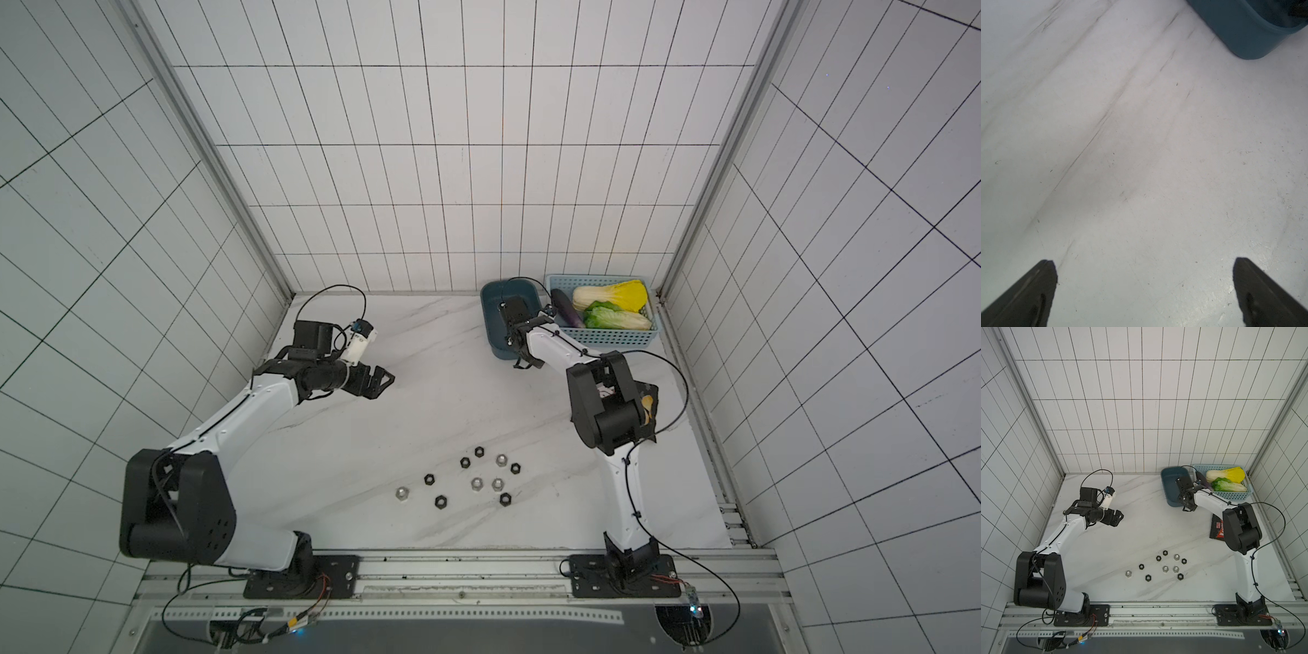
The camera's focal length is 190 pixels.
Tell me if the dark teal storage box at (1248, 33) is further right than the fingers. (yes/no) Yes
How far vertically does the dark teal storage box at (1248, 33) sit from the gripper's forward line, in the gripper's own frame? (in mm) 115 mm up
